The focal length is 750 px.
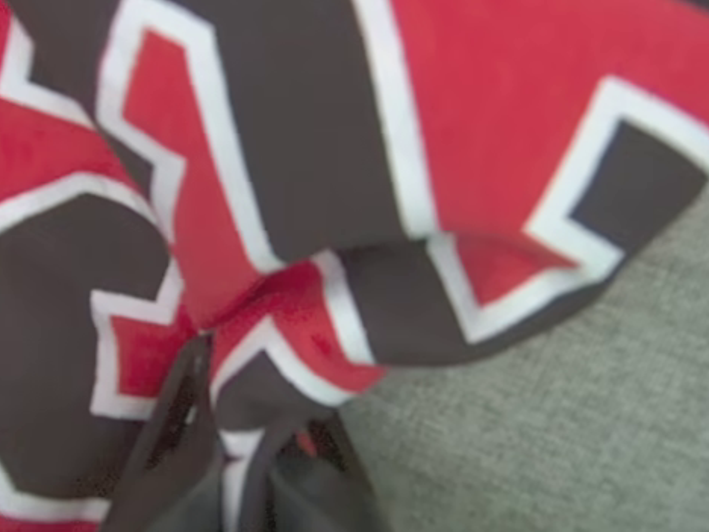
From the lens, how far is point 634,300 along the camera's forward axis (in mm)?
83

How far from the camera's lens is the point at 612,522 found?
0.287 ft

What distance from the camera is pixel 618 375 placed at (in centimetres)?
8.4

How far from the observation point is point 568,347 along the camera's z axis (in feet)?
0.278

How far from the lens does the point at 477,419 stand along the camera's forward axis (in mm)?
86

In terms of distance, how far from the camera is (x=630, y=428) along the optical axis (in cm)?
8.5

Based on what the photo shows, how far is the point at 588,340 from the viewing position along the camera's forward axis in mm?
84

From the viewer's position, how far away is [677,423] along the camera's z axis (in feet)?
0.279
